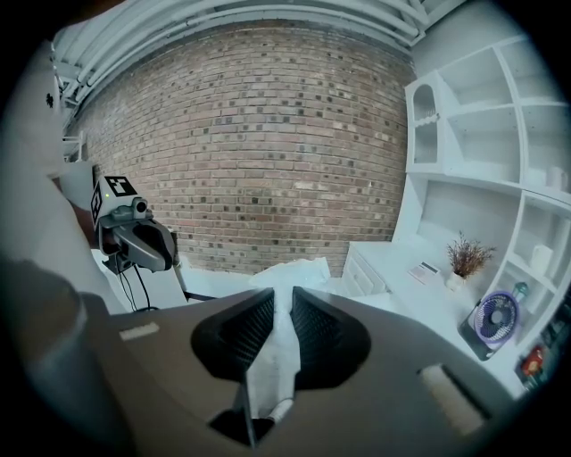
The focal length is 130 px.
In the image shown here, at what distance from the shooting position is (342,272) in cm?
108.4

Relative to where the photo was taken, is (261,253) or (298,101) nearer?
(298,101)

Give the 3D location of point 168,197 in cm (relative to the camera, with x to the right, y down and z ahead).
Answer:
(-92.8, -21.0, 84.8)

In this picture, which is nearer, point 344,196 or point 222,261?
point 344,196

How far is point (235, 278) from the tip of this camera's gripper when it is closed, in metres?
1.142

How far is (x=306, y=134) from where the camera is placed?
0.745 m

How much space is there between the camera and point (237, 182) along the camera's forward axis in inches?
32.93

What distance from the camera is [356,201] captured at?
0.889 meters

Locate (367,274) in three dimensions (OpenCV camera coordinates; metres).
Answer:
(0.428, 0.265, 0.626)

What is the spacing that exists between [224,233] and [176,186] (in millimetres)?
523

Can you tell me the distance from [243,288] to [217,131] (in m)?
1.239

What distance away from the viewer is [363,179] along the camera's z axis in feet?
2.755

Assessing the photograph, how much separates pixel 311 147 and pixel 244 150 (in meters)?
0.423

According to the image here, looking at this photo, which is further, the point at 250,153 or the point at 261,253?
the point at 261,253

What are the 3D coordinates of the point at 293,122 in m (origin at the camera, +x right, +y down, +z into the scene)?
(0.043, -0.632, 0.720)

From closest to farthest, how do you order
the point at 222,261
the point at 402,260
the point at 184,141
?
the point at 402,260 → the point at 184,141 → the point at 222,261

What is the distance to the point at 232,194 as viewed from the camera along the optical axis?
0.861 meters

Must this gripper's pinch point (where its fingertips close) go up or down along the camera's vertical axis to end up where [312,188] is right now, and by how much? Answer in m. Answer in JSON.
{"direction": "up", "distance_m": 0.287}

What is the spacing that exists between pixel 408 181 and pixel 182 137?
159.2cm

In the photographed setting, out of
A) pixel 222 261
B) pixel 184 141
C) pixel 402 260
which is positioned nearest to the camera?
pixel 402 260

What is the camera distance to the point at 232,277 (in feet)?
3.514

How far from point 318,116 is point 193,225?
1182 millimetres

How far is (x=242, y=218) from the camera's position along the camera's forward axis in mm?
916

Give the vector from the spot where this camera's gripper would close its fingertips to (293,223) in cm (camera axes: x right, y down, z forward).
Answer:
(6.1, -5.9, 82.9)

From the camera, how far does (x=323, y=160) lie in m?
0.799

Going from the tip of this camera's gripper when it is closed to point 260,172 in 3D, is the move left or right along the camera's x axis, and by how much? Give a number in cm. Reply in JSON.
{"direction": "left", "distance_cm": 15.4}

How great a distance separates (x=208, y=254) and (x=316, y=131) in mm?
1213
